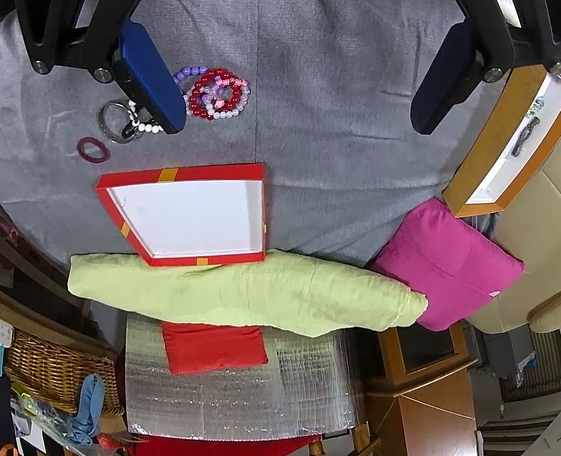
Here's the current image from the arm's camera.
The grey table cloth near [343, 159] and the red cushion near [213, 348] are 35.3 inches apart.
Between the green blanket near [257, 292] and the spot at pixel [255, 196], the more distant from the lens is the green blanket near [257, 292].
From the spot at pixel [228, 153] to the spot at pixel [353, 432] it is 48.9 inches.
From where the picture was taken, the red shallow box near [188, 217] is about 17.8 inches away.
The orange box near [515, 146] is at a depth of 14.2 inches.
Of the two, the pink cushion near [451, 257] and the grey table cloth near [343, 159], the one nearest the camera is the grey table cloth.
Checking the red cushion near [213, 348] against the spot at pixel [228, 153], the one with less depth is the spot at pixel [228, 153].
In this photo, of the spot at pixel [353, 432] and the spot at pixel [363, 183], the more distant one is the spot at pixel [353, 432].
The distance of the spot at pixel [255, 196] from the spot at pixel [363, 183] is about 7.0 inches.
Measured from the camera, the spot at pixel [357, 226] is 21.0 inches away.
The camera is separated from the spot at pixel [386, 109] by 11.8 inches.
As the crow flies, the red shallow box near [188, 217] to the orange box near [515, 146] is 26.2 inches.
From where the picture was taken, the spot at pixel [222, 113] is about 11.0 inches away.
